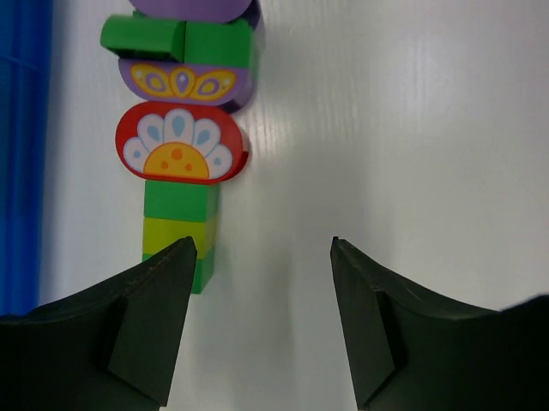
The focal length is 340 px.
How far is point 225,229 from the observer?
199mm

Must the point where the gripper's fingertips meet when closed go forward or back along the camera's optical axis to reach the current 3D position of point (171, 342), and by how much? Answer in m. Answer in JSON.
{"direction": "back", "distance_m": 0.032}

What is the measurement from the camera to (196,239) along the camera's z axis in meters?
0.171

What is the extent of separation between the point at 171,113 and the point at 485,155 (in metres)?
0.172

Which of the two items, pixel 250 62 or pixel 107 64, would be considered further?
pixel 107 64

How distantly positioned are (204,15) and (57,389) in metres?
0.154

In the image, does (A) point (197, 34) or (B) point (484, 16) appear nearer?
(A) point (197, 34)

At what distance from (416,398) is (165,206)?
137mm

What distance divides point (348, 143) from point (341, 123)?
1.2 centimetres

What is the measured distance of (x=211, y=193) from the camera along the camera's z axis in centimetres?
17.5

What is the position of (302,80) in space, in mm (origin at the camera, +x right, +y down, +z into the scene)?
(14, -70, 187)

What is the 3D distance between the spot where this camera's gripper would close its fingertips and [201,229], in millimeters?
39

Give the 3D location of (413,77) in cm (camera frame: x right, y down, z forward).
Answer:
(7.5, -7.1, 18.5)

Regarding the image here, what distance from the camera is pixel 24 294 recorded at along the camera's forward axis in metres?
0.197

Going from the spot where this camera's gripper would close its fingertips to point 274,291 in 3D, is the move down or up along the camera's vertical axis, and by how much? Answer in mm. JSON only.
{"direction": "down", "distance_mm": 33}

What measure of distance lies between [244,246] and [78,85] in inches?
5.24

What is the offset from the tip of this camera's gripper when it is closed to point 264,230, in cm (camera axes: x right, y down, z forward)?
(-0.1, -0.4, 4.9)

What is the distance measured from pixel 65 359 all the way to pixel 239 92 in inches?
5.22

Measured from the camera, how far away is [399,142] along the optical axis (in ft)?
0.623

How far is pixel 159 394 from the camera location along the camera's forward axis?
0.350 ft

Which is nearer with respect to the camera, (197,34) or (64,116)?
(197,34)

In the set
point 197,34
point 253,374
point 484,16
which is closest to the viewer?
point 197,34

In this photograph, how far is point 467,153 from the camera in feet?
0.623

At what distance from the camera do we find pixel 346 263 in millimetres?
120

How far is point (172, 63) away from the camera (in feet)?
0.518

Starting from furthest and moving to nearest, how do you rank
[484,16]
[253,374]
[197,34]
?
[253,374] → [484,16] → [197,34]

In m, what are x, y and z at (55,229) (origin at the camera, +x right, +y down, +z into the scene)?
(-0.135, 0.015, 0.202)
